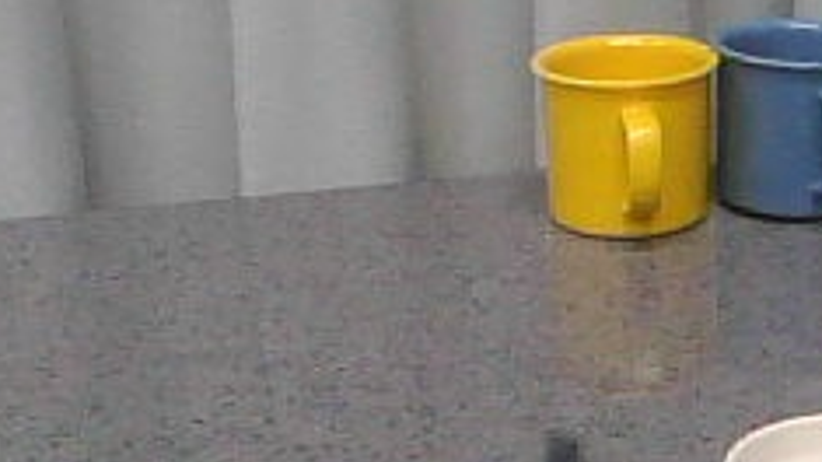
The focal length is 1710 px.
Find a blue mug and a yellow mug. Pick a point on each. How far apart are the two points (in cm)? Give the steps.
Blue mug: at (799, 78), depth ≈ 67.8 cm
Yellow mug: at (627, 96), depth ≈ 66.4 cm
Gap in the image plane ≈ 6.9 cm
Depth gap = 67.8 - 66.4 = 1.4 cm
Total distance = sqrt(gap in the image plane^2 + depth gap^2) = sqrt(6.9^2 + 1.4^2) = 7.0 cm
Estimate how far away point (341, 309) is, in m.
0.639
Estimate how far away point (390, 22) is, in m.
0.752
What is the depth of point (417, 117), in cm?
78.0
